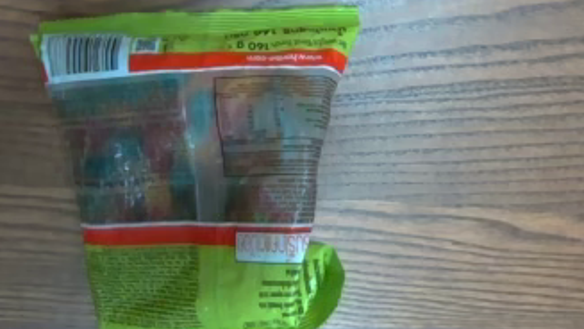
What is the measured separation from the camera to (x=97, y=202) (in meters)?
0.266

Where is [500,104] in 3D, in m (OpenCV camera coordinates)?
(0.110, -0.031, 0.296)

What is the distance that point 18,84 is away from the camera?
0.277 metres

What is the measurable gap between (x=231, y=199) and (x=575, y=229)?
0.653 feet

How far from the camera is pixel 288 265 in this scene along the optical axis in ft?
0.771

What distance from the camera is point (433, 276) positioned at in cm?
31.5

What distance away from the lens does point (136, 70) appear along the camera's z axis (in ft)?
0.819

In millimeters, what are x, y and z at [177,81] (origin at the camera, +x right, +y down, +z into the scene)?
(-47, -35, 247)

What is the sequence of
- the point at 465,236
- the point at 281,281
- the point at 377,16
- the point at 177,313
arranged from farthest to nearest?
the point at 465,236 → the point at 377,16 → the point at 177,313 → the point at 281,281

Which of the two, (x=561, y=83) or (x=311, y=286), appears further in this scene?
(x=561, y=83)

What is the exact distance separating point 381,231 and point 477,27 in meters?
0.116

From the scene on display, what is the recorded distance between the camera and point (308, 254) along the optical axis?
23.7 cm

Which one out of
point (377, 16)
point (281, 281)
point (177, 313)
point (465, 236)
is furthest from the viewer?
point (465, 236)

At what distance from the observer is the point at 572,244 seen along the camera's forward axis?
318 mm

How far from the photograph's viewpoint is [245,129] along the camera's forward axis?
0.245 meters

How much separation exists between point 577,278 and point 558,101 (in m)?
0.106

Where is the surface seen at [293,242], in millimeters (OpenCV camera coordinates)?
(1, 31, 233)

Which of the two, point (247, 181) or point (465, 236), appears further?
point (465, 236)

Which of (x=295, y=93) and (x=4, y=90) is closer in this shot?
(x=295, y=93)

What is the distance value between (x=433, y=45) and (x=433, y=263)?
117 millimetres

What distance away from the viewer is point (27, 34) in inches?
10.71

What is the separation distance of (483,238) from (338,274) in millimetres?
112

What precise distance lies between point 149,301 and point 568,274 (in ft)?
0.755
